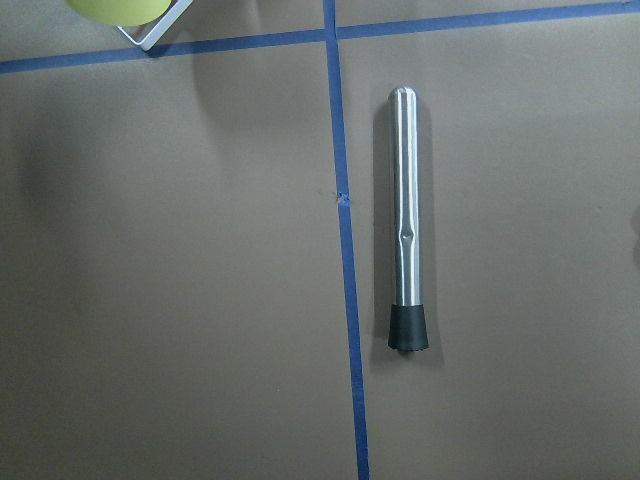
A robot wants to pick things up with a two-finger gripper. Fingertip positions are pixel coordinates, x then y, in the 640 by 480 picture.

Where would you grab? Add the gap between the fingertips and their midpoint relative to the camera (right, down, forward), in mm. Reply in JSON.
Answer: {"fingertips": [[377, 218], [432, 218]], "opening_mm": 44, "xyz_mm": [69, -19, 378]}

